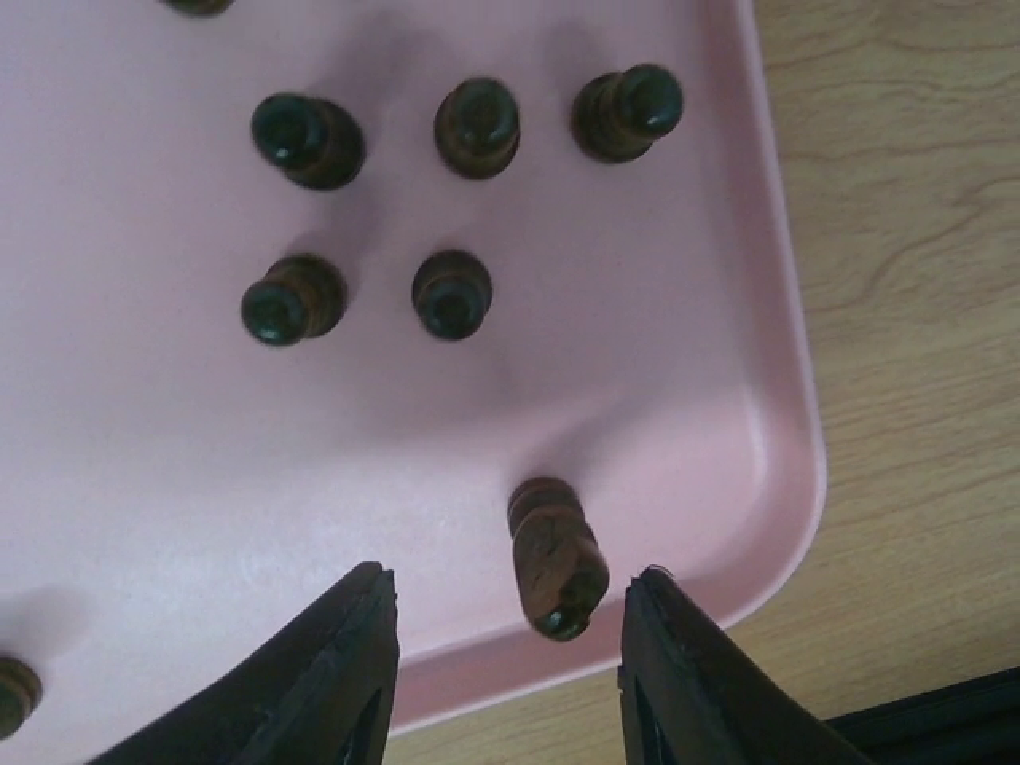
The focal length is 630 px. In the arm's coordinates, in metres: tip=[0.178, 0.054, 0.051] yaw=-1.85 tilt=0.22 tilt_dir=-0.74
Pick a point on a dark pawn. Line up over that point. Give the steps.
Dark pawn: at (625, 110)
Spot straight below the gripper: (502, 501)
Offset right in the picture ~ 0.018 m
Offset up in the picture ~ 0.073 m
Picture right, in the arm's axes = (cos(yaw), sin(yaw)) = (cos(-1.85), sin(-1.85)) = (-0.276, -0.961)
Picture up, in the arm's axes = (-sin(yaw), cos(yaw)) = (0.961, -0.276)
Move = offset right * picture right + offset up * picture up = 0.018 * (-0.276, -0.961) + 0.073 * (0.961, -0.276) = (0.065, -0.037) m
Goal = tip + move = (0.178, 0.054) + (0.065, -0.037) = (0.243, 0.017) m
Length of the move = sqrt(0.065**2 + (-0.037)**2) = 0.075 m
Lined up to begin with (within 0.02 m)? 0.075 >= 0.02, so no
